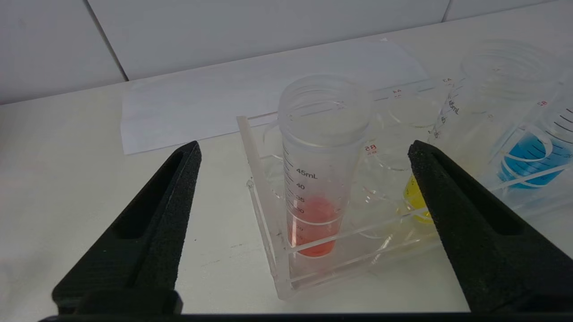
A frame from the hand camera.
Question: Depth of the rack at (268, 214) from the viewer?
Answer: I'd estimate 195 mm.

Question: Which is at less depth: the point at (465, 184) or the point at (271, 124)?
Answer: The point at (465, 184), by the look of it.

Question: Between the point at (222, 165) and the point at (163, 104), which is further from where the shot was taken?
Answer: The more distant is the point at (163, 104).

